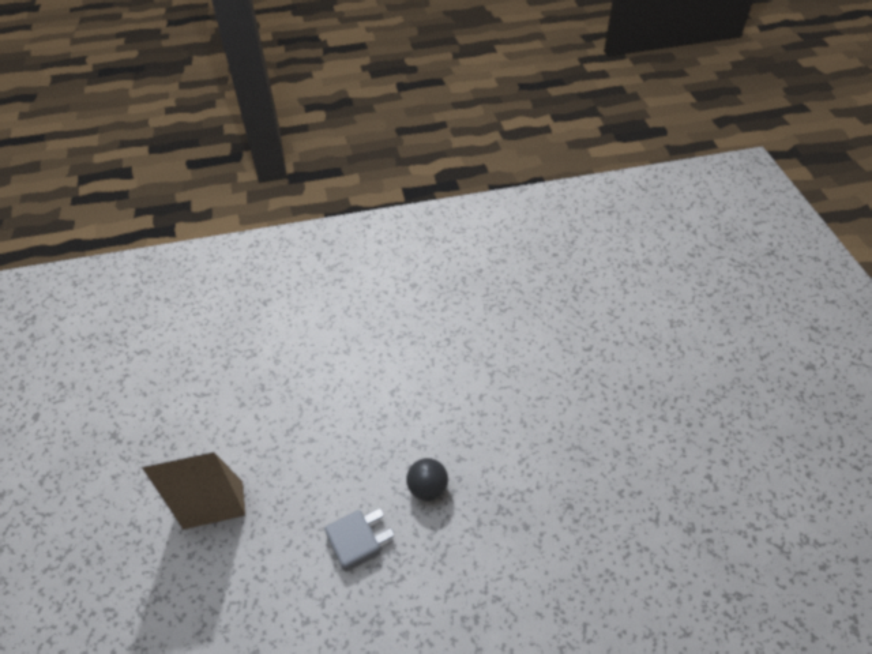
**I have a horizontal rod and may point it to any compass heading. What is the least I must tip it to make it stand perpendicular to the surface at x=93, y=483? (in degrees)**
90 degrees.

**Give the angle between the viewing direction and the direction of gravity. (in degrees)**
39 degrees.

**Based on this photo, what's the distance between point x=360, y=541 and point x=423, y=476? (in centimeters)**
8 centimetres.

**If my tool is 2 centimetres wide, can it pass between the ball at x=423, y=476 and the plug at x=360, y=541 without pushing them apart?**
Yes.

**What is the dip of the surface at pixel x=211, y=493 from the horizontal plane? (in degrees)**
90 degrees.

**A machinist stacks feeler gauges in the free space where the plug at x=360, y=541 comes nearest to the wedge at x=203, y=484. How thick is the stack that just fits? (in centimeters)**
8 centimetres.

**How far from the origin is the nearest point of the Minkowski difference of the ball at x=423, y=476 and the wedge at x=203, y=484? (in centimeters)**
15 centimetres.

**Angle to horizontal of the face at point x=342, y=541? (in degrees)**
1 degree.

